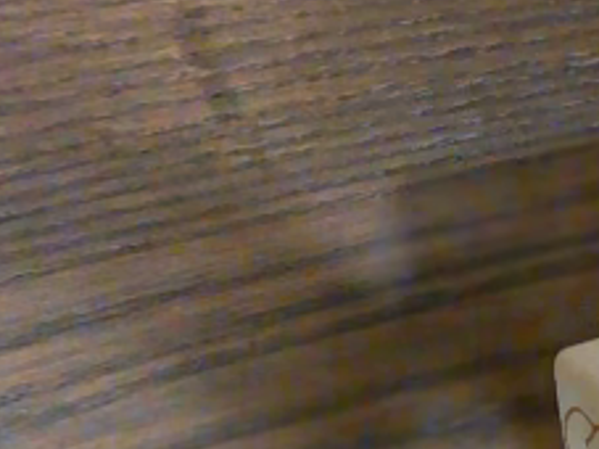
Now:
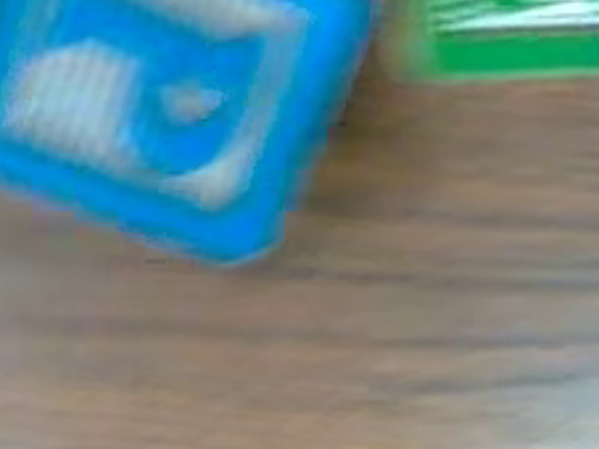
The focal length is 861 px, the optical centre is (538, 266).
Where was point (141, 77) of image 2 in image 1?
out of view
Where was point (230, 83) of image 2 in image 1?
out of view
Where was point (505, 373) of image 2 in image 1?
out of view
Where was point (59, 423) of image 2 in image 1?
out of view
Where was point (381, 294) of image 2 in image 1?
out of view
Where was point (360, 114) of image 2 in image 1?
out of view
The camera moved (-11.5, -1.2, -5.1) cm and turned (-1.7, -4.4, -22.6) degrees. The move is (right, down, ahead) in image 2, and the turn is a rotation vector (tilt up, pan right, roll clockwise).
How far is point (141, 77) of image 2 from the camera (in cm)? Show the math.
In image 1: out of view, so can't triangulate
Depth by eye ~ 8.1 cm
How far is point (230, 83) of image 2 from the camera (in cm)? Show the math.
In image 1: out of view, so can't triangulate
Depth by eye ~ 8.2 cm
